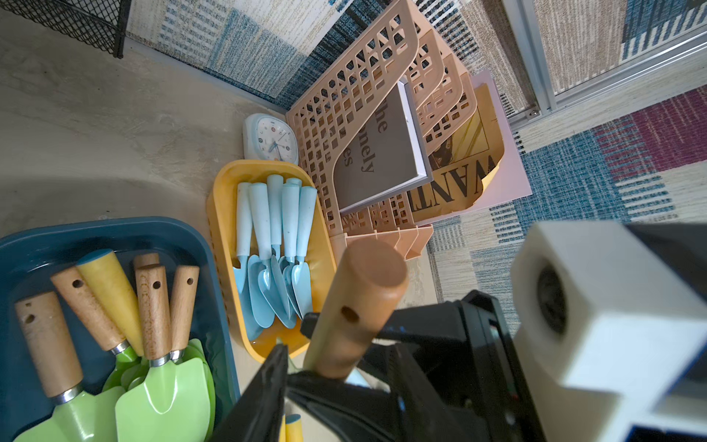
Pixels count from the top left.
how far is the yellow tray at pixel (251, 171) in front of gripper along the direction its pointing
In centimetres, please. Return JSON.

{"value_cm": 27}

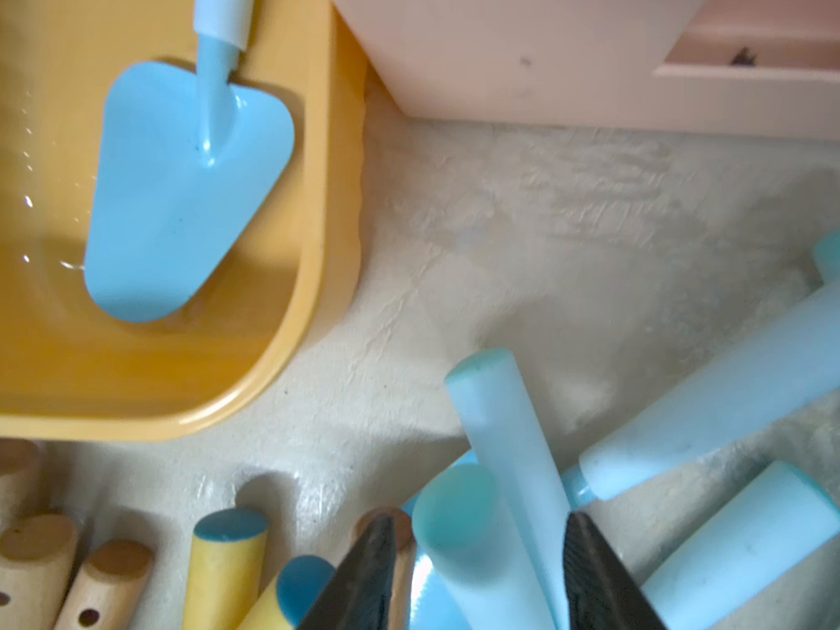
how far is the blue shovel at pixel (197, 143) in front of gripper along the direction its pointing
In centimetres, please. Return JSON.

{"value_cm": 10}

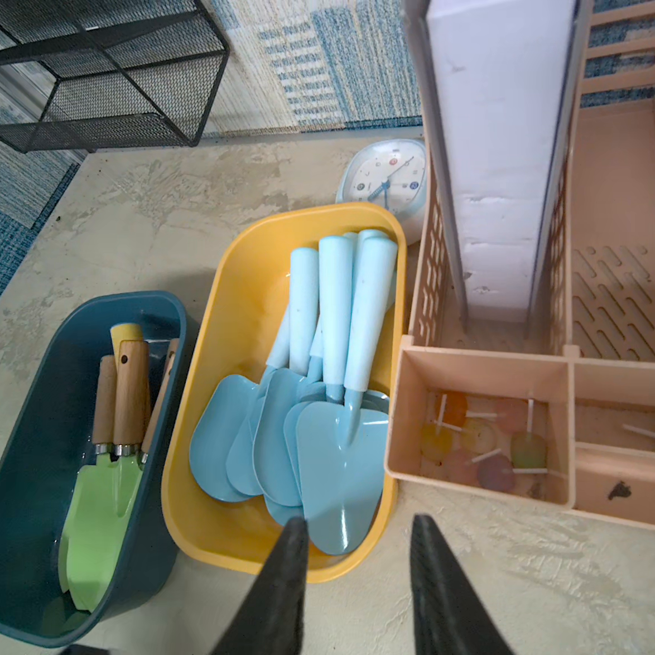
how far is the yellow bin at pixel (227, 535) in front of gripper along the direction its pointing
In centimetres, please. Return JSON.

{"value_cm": 11}

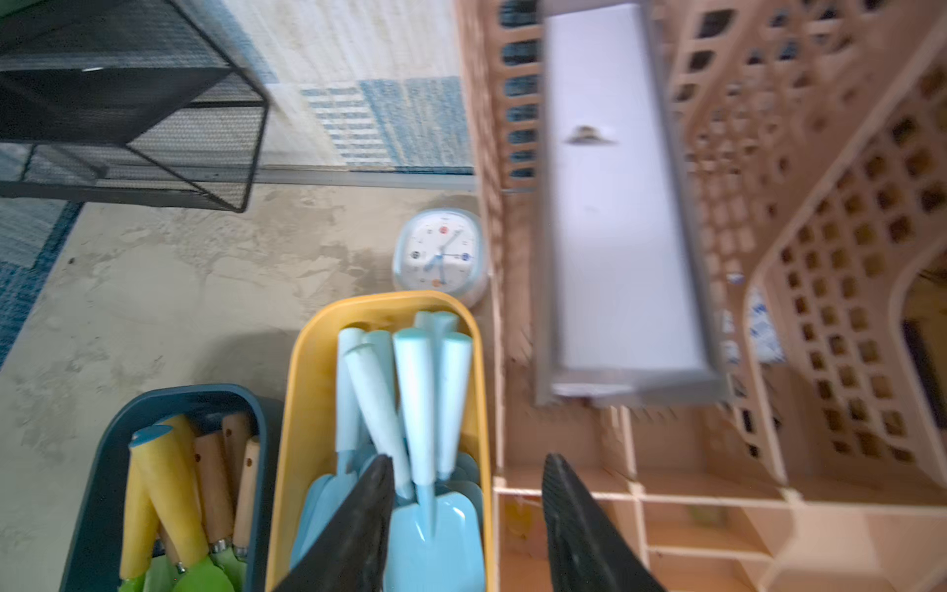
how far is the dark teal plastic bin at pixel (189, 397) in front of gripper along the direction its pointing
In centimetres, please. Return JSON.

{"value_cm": 17}

